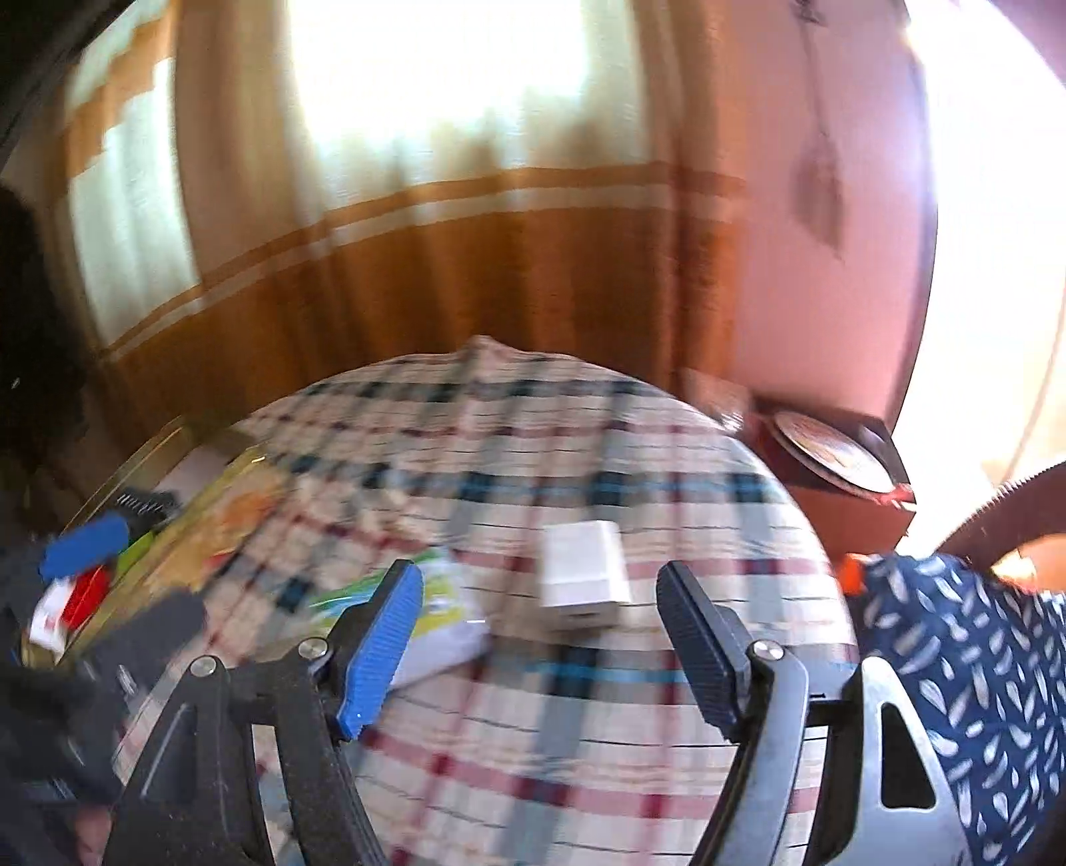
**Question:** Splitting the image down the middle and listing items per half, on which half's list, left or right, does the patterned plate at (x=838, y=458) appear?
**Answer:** right

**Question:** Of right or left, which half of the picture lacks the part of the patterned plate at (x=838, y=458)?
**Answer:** left

